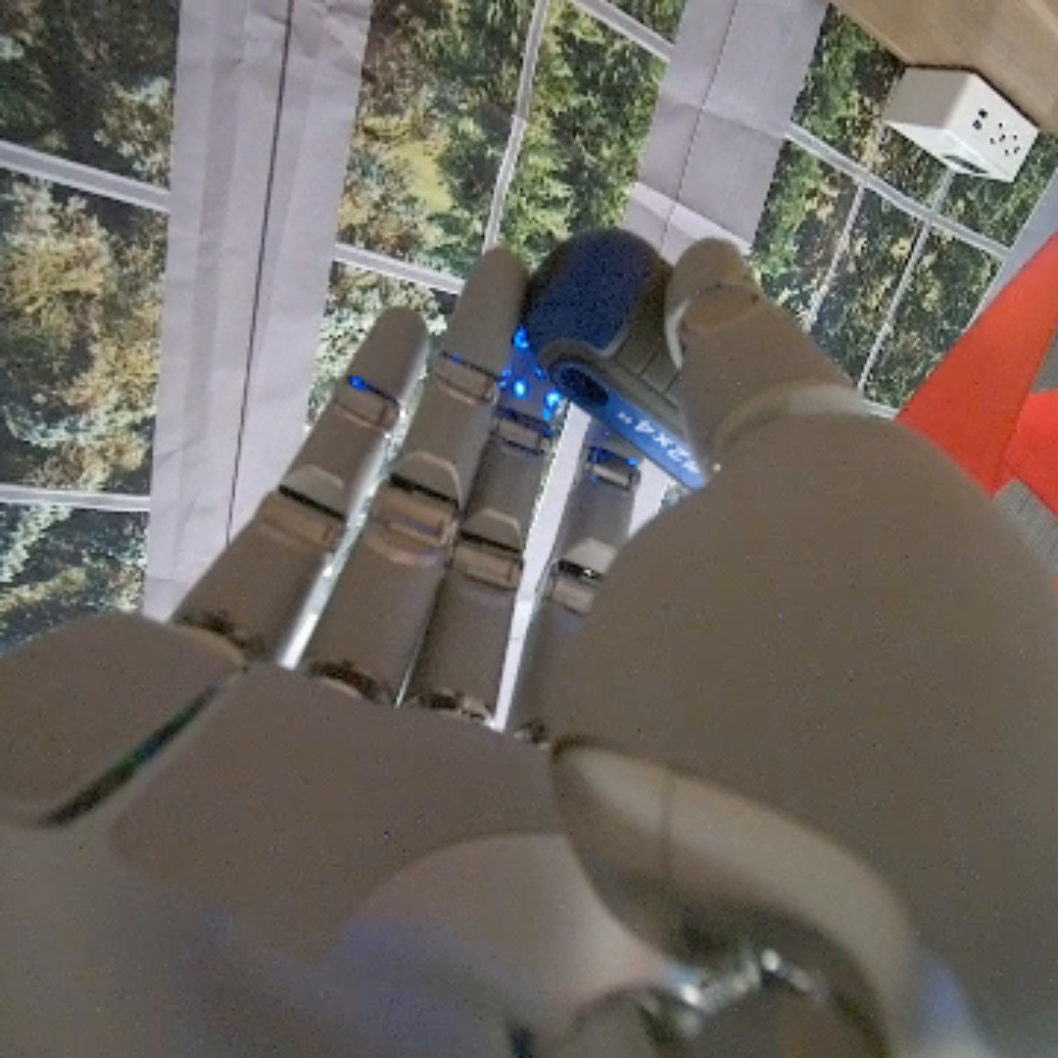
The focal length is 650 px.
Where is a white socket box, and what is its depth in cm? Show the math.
Position in the image: (968, 119)
Edge pixels: (901, 80), (1021, 160)
Apparent size = sqrt((1021 - 901)^2 + (160 - 80)^2) = 144 px
Physical size ≈ 14.4 cm
Distance from the camera = focal length * physical size / apparent size = 650 * 14.4 / 144 = 65.0 cm
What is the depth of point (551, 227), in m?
0.532
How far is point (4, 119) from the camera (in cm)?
35.9
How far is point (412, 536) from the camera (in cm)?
11.9
